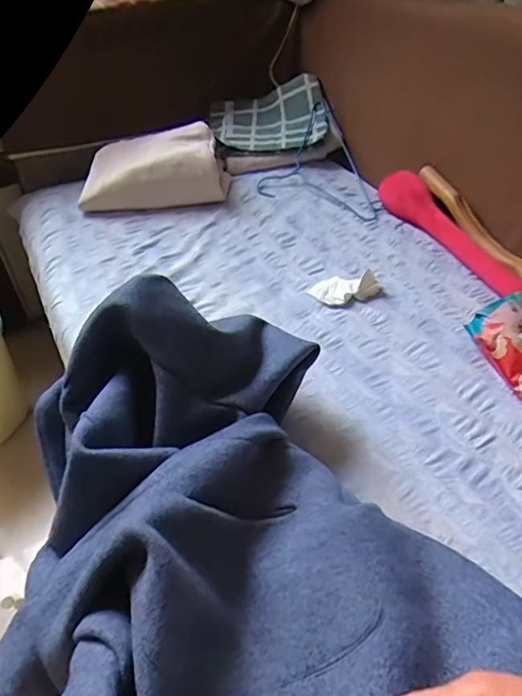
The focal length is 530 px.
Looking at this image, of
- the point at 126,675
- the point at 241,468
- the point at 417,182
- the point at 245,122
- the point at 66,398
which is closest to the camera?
the point at 126,675

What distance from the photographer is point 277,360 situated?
580mm

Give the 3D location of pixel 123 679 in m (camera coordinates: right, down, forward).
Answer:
(-0.087, 0.209, 0.331)

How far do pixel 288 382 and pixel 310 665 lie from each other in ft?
0.988

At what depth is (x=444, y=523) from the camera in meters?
0.531

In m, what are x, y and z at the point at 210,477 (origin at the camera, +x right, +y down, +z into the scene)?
(-0.042, 0.109, 0.440)

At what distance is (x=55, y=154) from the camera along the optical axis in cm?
122.3

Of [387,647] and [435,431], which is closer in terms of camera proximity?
[387,647]

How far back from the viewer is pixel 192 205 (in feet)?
3.569

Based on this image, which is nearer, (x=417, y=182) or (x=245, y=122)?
(x=417, y=182)

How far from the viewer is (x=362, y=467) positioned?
59.5cm

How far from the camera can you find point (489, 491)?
0.553m

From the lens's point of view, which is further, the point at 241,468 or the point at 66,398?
the point at 66,398

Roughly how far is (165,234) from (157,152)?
18.3cm

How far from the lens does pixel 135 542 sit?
363mm

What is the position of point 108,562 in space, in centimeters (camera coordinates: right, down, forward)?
(-10.9, 15.4, 37.6)

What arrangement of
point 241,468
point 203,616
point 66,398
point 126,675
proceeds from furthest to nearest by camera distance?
point 66,398 > point 241,468 > point 203,616 > point 126,675

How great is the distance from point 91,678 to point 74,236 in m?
0.847

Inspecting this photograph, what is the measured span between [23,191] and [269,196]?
0.587m

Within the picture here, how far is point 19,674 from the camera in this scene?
1.377 feet

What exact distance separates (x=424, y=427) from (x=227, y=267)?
1.525ft

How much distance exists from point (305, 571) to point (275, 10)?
1.171 metres

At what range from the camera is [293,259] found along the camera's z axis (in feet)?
3.094
